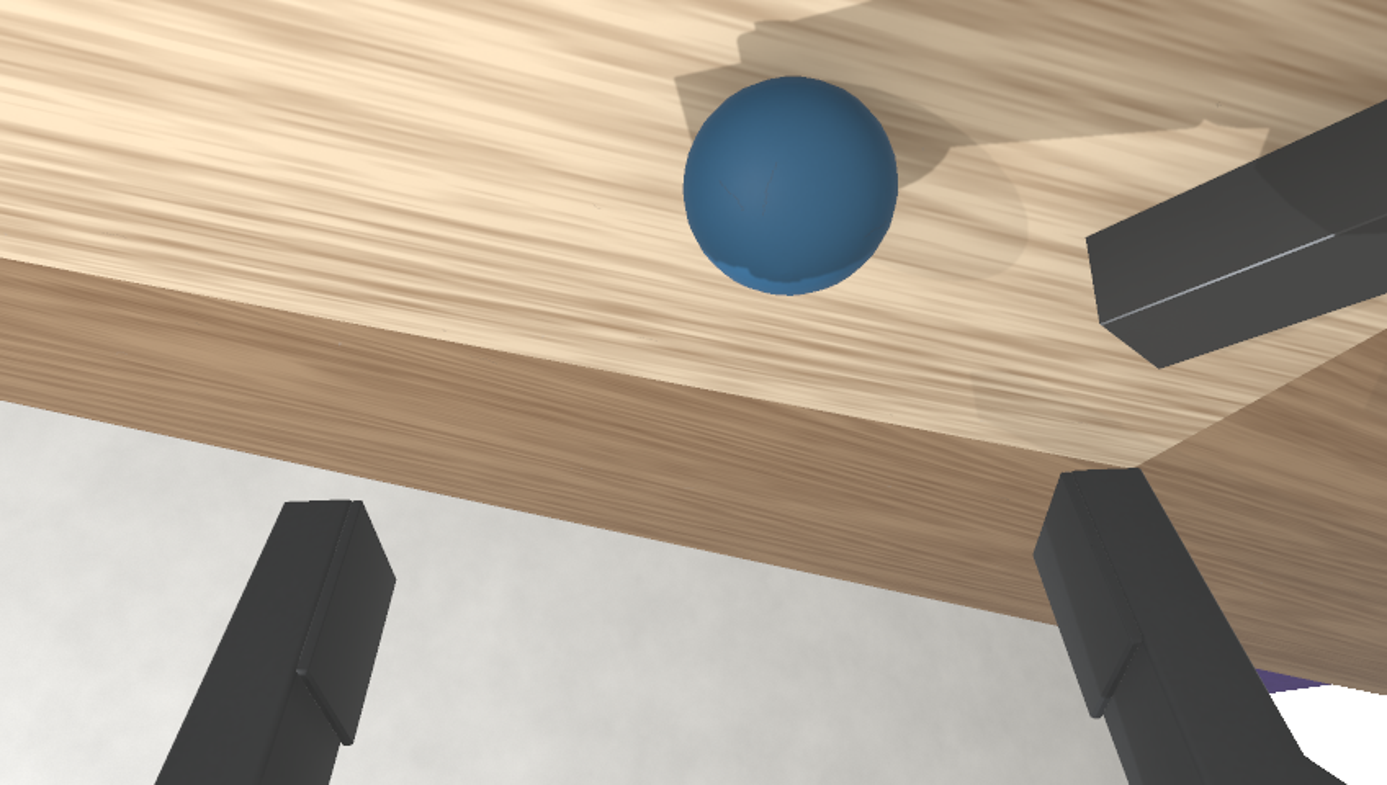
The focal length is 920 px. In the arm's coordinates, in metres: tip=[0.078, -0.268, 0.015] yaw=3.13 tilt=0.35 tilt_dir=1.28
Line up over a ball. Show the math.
Ball: at (790, 185)
Spot straight below the gripper: (743, 28)
Error right in the image ≈ 0.010 m
Error up in the image ≈ -0.005 m
Image right, in the arm's axes = (cos(yaw), sin(yaw)) = (cos(3.13), sin(3.13)) = (-1.000, 0.012)
Image up, in the arm's axes = (-sin(yaw), cos(yaw)) = (-0.012, -1.000)
Move = error right × image right + error up × image up = 0.010 × (-1.000, 0.012) + (-0.005) × (-0.012, -1.000) = (-0.010, 0.005) m
Goal = tip + move = (0.078, -0.268) + (-0.010, 0.005) = (0.068, -0.263) m
Length of the move = √((-0.010)² + 0.005²) = 0.011 m
Already lined up (within 0.02 m)? 0.011 < 0.02, so yes
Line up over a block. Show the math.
Block: at (1250, 247)
Spot straight below the gripper: (743, 28)
Error right in the image ≈ 0.107 m
Error up in the image ≈ -0.035 m
Image right, in the arm's axes = (cos(yaw), sin(yaw)) = (cos(3.13), sin(3.13)) = (-1.000, 0.012)
Image up, in the arm's axes = (-sin(yaw), cos(yaw)) = (-0.012, -1.000)
Move = error right × image right + error up × image up = 0.107 × (-1.000, 0.012) + (-0.035) × (-0.012, -1.000) = (-0.107, 0.036) m
Goal = tip + move = (0.078, -0.268) + (-0.107, 0.036) = (-0.029, -0.232) m
Length of the move = √((-0.107)² + 0.036²) = 0.113 m
Already lined up (within 0.02 m)? 0.113 ≥ 0.02, so no
